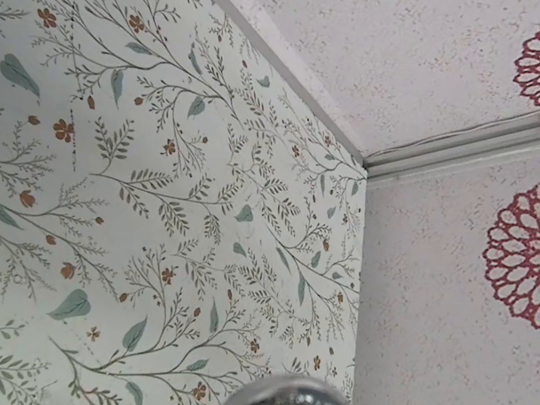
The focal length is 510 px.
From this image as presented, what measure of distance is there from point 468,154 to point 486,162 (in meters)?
0.028

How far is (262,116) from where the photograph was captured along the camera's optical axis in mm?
619

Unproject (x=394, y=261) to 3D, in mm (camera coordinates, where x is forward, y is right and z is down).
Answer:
(807, 200, 91)

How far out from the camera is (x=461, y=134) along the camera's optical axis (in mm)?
793

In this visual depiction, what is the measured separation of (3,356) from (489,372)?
578 mm

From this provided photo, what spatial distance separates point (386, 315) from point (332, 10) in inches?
16.64

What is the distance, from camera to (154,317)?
438 millimetres

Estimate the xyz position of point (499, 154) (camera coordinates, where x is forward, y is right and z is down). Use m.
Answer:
(0.765, 0.351, -0.066)

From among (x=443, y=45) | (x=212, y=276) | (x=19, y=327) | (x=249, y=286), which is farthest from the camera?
(x=443, y=45)

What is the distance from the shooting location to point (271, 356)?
21.93 inches

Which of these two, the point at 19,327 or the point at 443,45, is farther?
the point at 443,45

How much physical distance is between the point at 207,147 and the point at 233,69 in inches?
4.32

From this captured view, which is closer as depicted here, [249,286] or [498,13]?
[249,286]

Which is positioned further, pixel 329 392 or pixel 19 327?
pixel 19 327

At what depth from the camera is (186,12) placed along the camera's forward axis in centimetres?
54.0

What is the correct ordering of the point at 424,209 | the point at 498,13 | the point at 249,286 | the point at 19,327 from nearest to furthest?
the point at 19,327, the point at 249,286, the point at 498,13, the point at 424,209

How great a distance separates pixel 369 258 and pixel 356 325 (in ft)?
0.448

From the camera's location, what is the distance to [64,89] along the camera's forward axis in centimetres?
41.0

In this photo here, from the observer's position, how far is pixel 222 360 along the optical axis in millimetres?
497

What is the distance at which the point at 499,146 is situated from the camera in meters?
0.759

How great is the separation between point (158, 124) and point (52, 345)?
0.209 metres

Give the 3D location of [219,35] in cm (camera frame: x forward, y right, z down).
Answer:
(57.7, -5.6, -17.1)

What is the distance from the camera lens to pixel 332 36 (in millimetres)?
677
